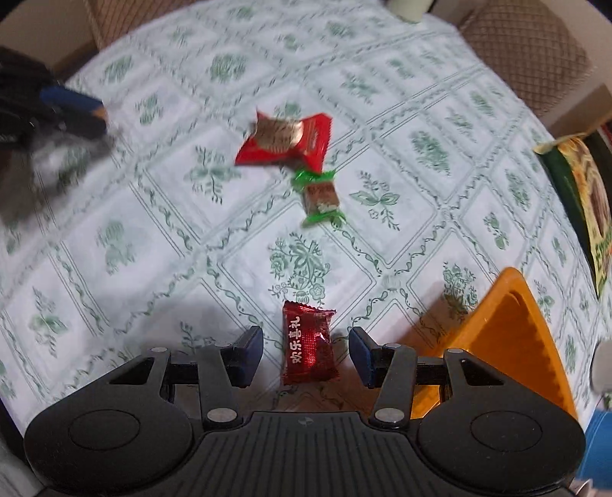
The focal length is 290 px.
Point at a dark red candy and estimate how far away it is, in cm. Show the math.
Pixel: (308, 346)
Edges: (309, 306), (309, 382)
Size in the image = 382 − 306 = 76 px
Real size ≈ 4.7 cm
Depth = focal length × real size ÷ size in the image = 290 × 4.7 ÷ 76 = 17.9 cm
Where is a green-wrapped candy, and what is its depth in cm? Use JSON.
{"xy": [320, 197], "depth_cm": 18.8}
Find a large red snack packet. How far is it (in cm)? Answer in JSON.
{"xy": [285, 139], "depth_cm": 17.8}
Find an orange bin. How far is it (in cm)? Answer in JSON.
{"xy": [508, 328], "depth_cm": 15.7}
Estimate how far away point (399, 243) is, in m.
0.205
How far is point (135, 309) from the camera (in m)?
0.160
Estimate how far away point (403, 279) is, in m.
0.198
